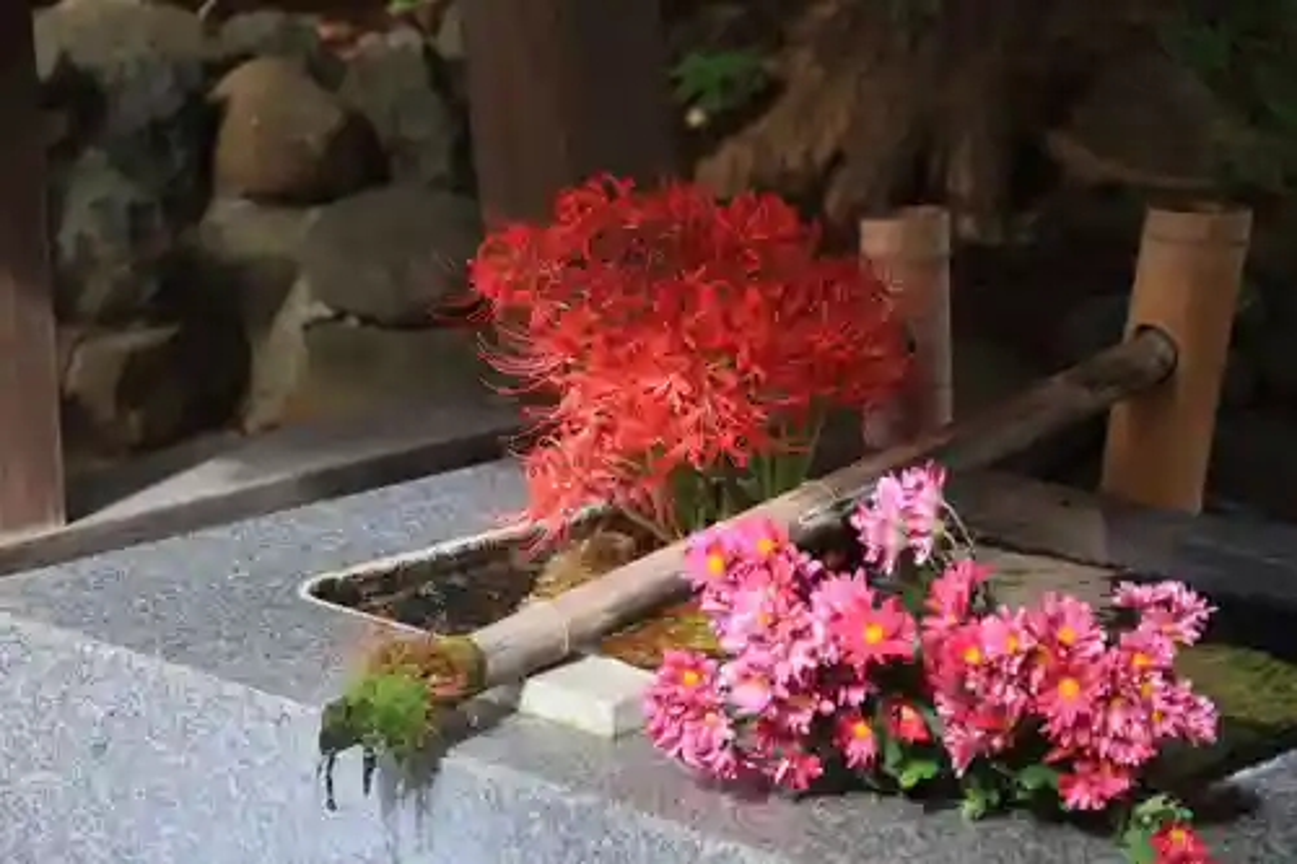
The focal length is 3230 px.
Depth-wise, of the wooden post at (1202, 343) and the white stone slab at (590, 696), the nearer is the white stone slab.
Measured from the camera, the bamboo pipe at (826, 507) is 12 ft away.
